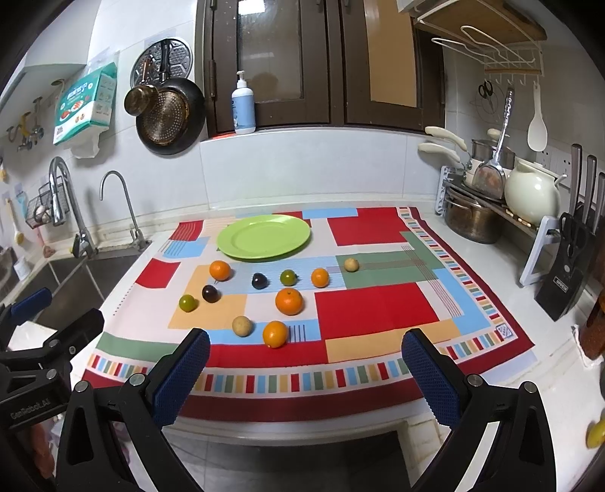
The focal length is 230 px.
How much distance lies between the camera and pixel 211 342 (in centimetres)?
29.5

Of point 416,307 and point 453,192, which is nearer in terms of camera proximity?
point 416,307

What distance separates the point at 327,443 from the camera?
190 mm

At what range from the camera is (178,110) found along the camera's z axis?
43.3 centimetres

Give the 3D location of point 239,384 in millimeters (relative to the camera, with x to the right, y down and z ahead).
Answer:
(-79, 148, 242)

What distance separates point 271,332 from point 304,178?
461 mm

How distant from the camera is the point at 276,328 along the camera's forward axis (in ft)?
0.936

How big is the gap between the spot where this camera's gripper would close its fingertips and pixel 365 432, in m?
0.166

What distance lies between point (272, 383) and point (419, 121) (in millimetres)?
791

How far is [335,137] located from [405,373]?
1.846ft

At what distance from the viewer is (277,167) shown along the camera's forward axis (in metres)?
0.594

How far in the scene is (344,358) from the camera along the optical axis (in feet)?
0.893

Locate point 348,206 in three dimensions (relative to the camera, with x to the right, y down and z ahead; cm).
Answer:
(12.2, -15.4, 64.9)

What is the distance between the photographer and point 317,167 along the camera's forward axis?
1.968 ft

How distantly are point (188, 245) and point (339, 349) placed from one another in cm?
45.7

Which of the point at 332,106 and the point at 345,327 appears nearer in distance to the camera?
the point at 345,327

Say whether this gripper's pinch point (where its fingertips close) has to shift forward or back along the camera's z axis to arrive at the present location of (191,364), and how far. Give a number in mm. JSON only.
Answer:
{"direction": "back", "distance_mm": 45}

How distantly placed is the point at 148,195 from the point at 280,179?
42.3cm

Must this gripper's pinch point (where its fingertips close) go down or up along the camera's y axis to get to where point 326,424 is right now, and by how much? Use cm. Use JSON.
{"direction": "down", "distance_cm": 13.4}

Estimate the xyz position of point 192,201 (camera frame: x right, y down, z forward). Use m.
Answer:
(-0.339, -0.175, 0.619)

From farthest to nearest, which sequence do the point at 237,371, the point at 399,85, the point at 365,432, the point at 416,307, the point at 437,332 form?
the point at 399,85, the point at 416,307, the point at 437,332, the point at 237,371, the point at 365,432

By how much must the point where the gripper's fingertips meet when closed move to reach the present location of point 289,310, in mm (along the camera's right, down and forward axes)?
(-25, 35, 199)

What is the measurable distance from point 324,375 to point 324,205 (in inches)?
19.28

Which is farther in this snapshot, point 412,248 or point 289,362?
point 412,248

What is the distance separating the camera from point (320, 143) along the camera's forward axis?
563mm

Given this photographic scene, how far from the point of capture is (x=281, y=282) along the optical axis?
0.398m

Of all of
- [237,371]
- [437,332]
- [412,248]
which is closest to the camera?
[237,371]
